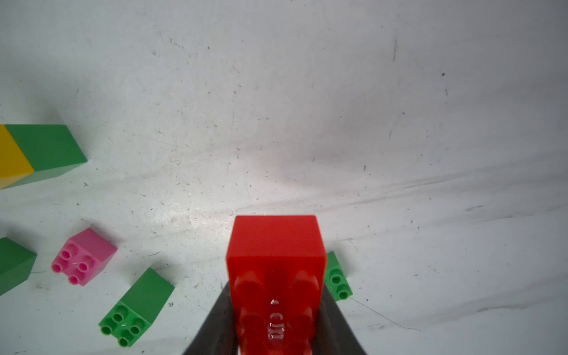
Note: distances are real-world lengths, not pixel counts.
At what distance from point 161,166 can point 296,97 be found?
12.6 cm

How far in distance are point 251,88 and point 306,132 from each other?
2.16 inches

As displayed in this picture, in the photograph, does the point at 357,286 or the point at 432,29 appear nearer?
the point at 432,29

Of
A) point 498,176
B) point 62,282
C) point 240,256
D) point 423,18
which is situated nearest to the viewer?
point 240,256

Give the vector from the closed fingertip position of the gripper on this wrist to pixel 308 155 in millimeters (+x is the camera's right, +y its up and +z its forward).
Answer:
(26, 68, 73)

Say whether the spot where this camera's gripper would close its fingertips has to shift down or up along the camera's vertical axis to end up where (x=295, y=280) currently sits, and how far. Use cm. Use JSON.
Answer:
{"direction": "up", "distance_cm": 1.9}

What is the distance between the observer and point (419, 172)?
0.171 meters

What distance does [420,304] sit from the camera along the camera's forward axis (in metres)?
0.199

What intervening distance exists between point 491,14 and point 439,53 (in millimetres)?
41

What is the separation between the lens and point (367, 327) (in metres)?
0.205

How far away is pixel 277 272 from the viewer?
65mm

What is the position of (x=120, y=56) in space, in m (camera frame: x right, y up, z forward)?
(-0.121, 0.087, 0.153)

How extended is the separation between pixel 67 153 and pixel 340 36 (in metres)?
0.229

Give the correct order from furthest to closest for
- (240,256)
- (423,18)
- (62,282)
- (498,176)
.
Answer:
(62,282)
(498,176)
(423,18)
(240,256)

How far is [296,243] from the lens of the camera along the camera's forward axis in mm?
68

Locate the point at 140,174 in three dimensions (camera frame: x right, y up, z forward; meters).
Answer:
(-0.119, 0.003, 0.173)

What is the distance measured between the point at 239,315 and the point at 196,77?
0.155 m

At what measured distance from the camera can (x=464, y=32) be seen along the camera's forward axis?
149mm

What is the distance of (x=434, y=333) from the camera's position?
0.207 metres

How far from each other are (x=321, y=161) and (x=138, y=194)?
0.163m

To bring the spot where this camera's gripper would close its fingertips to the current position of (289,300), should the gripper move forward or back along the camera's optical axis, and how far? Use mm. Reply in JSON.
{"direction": "back", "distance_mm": 27}

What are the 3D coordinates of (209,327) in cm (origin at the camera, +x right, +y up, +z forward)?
(-2.3, -4.7, 6.7)

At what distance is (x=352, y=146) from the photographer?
16.7 centimetres

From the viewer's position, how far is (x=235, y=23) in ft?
0.486

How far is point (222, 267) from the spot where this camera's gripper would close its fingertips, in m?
0.114

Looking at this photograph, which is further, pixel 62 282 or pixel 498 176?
pixel 62 282

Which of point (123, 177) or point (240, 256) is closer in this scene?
point (240, 256)
